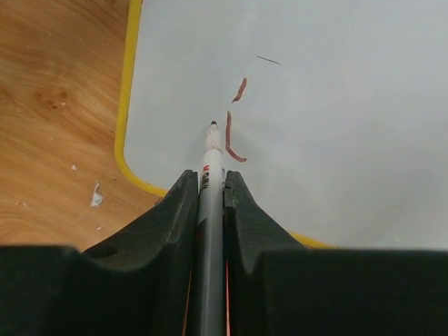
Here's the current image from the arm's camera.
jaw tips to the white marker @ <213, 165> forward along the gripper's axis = 0.5 centimetres
